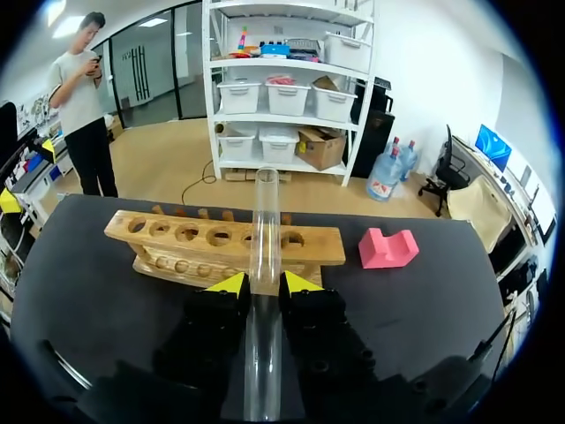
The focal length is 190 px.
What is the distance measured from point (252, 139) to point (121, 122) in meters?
3.606

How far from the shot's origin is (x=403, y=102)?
53.91 inches

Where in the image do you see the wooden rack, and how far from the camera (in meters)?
(221, 243), 0.151 meters

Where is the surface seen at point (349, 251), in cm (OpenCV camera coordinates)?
(11.2, 6.5, 24.3)

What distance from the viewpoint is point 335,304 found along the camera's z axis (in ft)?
0.230

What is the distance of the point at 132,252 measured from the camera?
217mm

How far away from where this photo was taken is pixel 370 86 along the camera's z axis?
968 mm

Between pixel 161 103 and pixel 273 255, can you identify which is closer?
pixel 273 255

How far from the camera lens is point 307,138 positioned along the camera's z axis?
1.370 meters

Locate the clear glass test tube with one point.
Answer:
[265, 221]

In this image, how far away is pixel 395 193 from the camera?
5.134 feet

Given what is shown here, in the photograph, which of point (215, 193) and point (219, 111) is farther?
point (215, 193)

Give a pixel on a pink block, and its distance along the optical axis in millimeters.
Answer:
(386, 249), 201 millimeters

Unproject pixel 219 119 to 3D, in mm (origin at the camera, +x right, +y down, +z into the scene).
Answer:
(-374, -634, 1237)

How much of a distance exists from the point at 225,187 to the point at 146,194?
30.78 inches

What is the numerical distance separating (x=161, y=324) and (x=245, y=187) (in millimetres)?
1429

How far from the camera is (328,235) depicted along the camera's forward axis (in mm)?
155

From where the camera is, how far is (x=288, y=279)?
0.095 m

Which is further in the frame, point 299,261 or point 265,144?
point 265,144

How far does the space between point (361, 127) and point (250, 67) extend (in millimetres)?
1083
